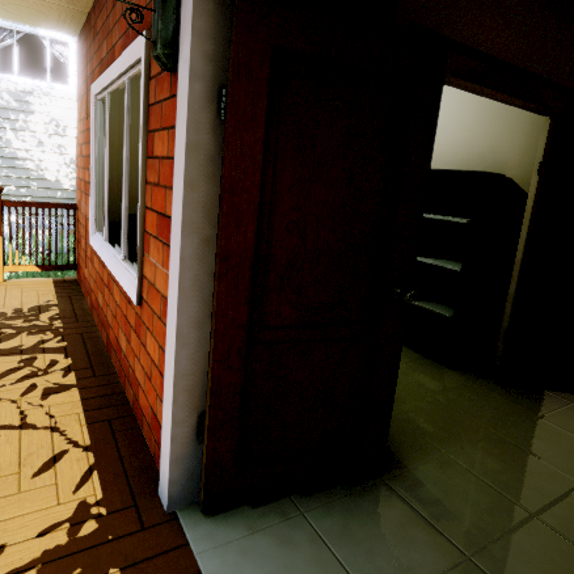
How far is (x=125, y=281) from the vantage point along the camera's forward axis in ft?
8.51

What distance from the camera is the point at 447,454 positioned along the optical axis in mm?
2486

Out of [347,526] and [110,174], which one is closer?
[347,526]

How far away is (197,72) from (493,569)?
224 centimetres

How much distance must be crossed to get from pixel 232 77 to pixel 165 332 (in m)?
1.12

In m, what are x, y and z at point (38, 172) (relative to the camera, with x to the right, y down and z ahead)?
(-6.91, -3.24, 11.56)

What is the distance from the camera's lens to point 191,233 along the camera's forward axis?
63.0 inches

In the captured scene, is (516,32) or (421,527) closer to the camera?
(421,527)

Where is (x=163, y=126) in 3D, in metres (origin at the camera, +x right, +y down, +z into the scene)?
(-0.56, -0.73, 1.86)

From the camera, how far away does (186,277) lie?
164 cm

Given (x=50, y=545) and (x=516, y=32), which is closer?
(x=50, y=545)

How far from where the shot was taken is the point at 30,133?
441 inches

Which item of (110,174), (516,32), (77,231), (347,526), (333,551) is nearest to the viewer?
(333,551)

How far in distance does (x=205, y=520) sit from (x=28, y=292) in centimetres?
375

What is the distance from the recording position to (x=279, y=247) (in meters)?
1.73

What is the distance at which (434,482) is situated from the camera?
7.33 ft

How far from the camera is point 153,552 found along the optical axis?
5.56ft

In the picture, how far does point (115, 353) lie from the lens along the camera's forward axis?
3.05 m

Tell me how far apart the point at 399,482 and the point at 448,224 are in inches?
99.7

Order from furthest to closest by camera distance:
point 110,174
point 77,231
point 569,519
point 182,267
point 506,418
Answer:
point 77,231
point 110,174
point 506,418
point 569,519
point 182,267

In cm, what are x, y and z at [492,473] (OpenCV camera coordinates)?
(112, 101, 235)

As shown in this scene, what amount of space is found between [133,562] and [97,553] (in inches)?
5.7

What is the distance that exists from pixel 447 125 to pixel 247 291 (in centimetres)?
321
